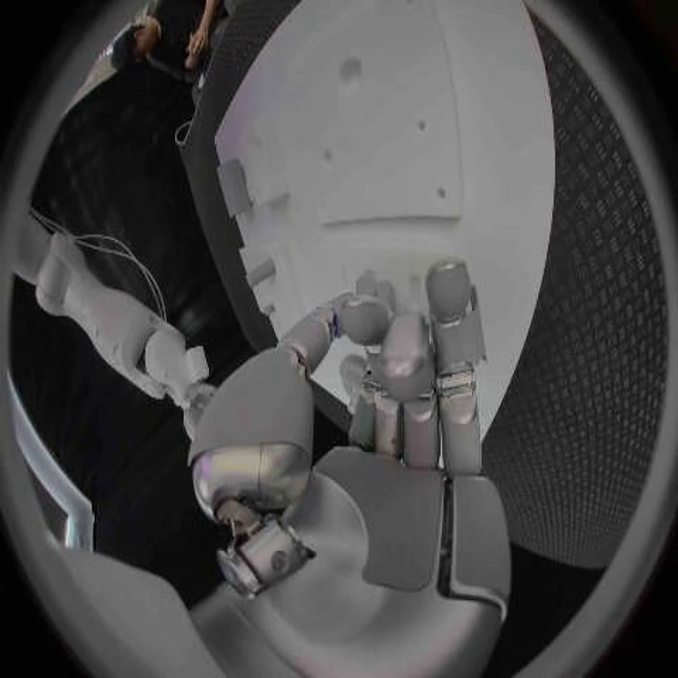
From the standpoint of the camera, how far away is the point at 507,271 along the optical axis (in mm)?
83

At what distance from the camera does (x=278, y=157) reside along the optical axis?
143 millimetres

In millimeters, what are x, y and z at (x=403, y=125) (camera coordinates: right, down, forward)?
(33, -92, 77)

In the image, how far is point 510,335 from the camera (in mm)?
96

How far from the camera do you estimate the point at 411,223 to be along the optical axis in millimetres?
108

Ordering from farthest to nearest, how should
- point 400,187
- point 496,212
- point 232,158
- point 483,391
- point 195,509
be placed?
point 195,509
point 232,158
point 483,391
point 400,187
point 496,212

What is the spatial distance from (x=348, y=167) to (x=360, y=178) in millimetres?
12

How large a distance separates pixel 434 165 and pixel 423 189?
13 millimetres

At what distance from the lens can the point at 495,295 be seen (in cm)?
9.4

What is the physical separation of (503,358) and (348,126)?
0.522ft

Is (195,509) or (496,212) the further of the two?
(195,509)

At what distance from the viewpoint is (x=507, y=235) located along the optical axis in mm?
74

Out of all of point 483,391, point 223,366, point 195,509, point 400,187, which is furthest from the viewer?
point 223,366

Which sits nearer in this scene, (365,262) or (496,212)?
(496,212)

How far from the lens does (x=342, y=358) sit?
23.6 cm

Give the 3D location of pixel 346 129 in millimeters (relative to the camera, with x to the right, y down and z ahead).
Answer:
(3, -107, 97)

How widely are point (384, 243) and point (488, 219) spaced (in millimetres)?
68

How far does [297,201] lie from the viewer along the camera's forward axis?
16.0 cm

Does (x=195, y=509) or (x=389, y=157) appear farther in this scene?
(x=195, y=509)

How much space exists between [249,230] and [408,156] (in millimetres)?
247

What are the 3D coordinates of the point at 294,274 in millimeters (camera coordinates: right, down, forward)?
(-55, -59, 216)

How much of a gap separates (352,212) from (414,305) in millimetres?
68

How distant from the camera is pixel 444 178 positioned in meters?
0.080
